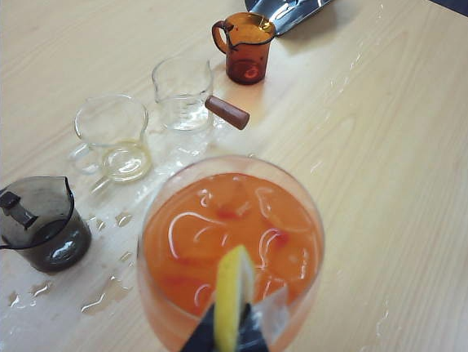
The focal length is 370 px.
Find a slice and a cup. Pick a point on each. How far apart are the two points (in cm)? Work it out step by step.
Slice: at (236, 273), depth ≈ 9.5 cm
Cup: at (248, 30), depth ≈ 42.6 cm
Gap across the image ≈ 18.7 cm
Depth gap = 42.6 - 9.5 = 33.1 cm
Total distance = sqrt(gap across the image^2 + depth gap^2) = sqrt(18.7^2 + 33.1^2) = 38.0 cm
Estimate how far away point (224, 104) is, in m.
0.368
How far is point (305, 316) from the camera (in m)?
0.298
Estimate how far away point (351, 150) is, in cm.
41.3
